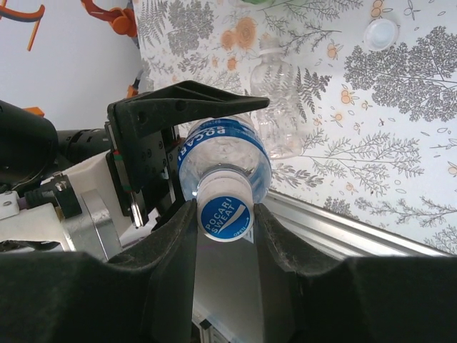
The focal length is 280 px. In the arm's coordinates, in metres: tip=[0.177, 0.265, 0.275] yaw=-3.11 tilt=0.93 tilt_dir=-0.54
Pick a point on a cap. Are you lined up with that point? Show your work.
Cap: pixel (225, 219)
Spot straight below the gripper: (408, 124)
Gap right in the picture ≈ 0.009 m (as if seen from straight overhead; perspective puts the point's pixel left of the landing spot)
Gap up in the picture ≈ 0.000 m
Picture right, in the arm's axes = (cos(yaw), sin(yaw)) = (cos(-3.11), sin(-3.11)) = (-1.000, -0.032)
Picture up, in the arm's axes = (-sin(yaw), cos(yaw)) = (0.032, -1.000)
Move = gap right * picture right + gap up * picture up = 0.009 * (-1.000, -0.032) + 0.000 * (0.032, -1.000) = (-0.009, 0.000) m
Goal = tip + move = (0.177, 0.265) + (-0.009, 0.000) = (0.168, 0.265) m
Distance to move = sqrt((-0.009)^2 + 0.000^2) = 0.009 m
Lined up (within 0.02 m)? 0.009 < 0.02, so yes
